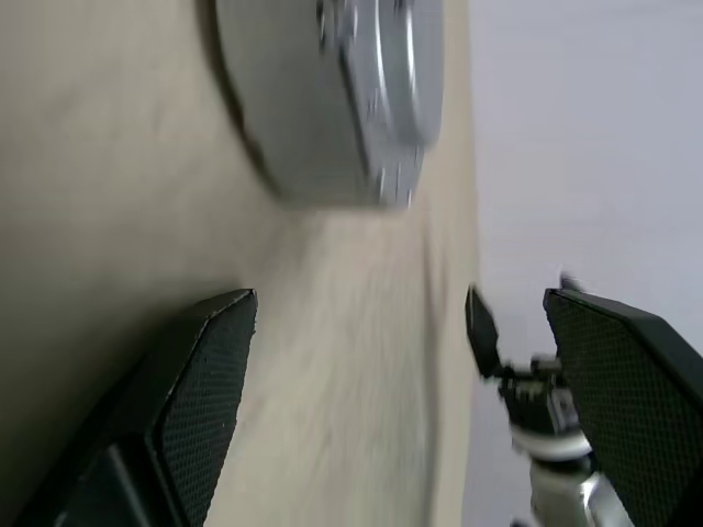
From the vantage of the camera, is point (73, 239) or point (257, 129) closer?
point (73, 239)

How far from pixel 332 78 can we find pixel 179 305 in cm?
5.2

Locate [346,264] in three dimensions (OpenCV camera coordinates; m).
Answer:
(-0.002, -0.001, 0.165)

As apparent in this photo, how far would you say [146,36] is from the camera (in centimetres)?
7.5

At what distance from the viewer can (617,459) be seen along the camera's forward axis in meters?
0.075

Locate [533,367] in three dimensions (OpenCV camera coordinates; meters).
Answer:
(0.124, 0.070, 0.296)

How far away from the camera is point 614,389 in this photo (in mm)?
75

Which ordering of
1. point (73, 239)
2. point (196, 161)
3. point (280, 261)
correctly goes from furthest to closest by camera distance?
point (280, 261) → point (196, 161) → point (73, 239)

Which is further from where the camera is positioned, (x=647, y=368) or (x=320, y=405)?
(x=320, y=405)

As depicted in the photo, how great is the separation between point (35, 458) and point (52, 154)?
0.044m

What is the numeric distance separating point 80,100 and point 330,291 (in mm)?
99

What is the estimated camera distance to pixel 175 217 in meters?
0.082

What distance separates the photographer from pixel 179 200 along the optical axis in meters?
0.083

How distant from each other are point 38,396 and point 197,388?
0.85 inches

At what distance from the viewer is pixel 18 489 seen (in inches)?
2.35

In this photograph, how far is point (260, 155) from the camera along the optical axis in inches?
4.27

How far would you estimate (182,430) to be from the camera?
2.50 inches

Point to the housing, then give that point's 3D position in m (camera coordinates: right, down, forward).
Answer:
[330, 98], at (-0.004, -0.032, 0.082)
